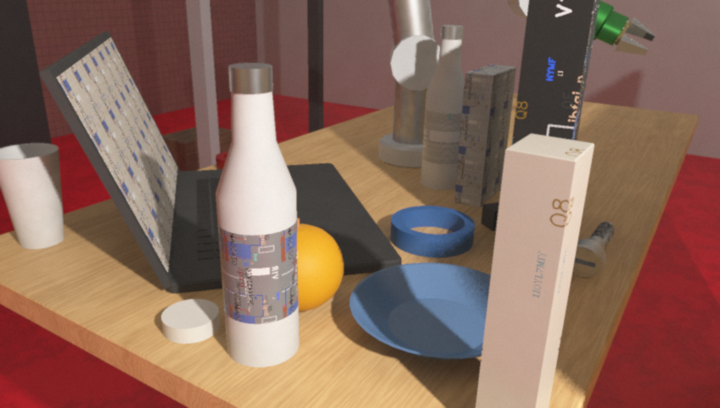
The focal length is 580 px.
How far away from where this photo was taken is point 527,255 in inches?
13.17

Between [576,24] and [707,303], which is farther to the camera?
[707,303]

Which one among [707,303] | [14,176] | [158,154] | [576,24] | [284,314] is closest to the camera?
[284,314]

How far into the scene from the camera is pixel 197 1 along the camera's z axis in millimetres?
1742

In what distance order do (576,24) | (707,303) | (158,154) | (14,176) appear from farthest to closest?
1. (707,303)
2. (158,154)
3. (14,176)
4. (576,24)

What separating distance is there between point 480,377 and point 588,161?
0.155 metres

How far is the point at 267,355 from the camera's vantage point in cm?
45.7

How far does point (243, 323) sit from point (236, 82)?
0.599ft

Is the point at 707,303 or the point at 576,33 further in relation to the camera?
the point at 707,303

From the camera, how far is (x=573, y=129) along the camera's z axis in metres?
0.562

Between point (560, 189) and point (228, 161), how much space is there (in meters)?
0.230

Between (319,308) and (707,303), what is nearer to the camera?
(319,308)

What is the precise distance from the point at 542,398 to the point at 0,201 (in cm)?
269.6

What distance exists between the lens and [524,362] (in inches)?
14.05

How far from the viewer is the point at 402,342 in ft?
1.596

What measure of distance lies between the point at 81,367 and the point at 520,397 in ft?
4.531

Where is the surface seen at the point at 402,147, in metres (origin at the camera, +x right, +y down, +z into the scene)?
(0.070, -0.092, 0.943)

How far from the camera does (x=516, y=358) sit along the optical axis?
1.178 ft

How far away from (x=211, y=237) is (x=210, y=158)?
132.1cm

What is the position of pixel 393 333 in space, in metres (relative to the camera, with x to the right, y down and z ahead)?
(0.029, 0.112, 0.500)

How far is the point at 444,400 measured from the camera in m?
0.428

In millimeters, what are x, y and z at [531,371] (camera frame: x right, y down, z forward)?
(106, 103, 356)

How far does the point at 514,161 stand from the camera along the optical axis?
0.322 meters
